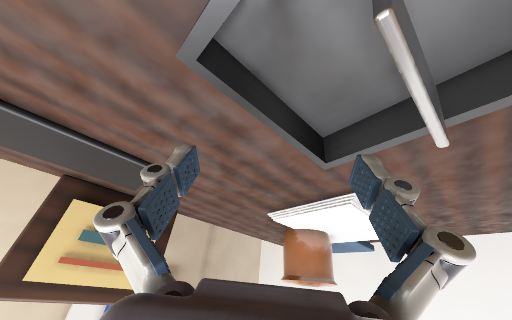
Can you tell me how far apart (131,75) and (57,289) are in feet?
1.385

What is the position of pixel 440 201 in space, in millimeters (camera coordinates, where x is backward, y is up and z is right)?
(-367, -76, 340)

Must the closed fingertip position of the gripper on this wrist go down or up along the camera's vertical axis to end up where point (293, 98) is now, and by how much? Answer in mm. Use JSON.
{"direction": "up", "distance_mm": 62}

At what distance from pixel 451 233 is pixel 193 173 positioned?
133 millimetres

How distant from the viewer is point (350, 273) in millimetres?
910

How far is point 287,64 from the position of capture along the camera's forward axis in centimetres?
16.8

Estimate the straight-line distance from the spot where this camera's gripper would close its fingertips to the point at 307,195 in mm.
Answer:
284

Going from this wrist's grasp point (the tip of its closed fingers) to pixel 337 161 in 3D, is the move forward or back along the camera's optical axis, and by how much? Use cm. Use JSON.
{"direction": "forward", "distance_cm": 7.5}

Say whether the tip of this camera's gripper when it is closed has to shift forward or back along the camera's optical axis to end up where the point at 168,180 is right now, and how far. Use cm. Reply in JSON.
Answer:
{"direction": "back", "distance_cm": 3.5}

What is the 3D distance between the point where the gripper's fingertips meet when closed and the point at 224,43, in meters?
0.103

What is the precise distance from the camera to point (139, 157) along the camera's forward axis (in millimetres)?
336

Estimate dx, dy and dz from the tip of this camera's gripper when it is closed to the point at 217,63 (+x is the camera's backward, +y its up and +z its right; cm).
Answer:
(-0.8, 7.3, -4.1)

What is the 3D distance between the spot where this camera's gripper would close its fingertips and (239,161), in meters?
0.182

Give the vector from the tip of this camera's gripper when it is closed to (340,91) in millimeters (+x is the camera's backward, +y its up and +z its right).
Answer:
(-45, 65, 66)

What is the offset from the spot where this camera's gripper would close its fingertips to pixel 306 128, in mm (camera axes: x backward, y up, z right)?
(-77, 36, 43)

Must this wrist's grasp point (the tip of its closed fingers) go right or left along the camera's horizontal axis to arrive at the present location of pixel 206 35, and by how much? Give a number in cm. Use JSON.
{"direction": "left", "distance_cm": 4.2}

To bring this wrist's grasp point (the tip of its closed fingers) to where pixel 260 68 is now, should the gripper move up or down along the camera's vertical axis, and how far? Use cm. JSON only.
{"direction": "up", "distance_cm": 8.1}

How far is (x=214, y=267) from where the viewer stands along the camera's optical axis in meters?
1.781

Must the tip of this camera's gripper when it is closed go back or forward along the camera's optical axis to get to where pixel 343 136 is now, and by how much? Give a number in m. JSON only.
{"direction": "forward", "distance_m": 0.079}

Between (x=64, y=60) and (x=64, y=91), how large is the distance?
50 millimetres
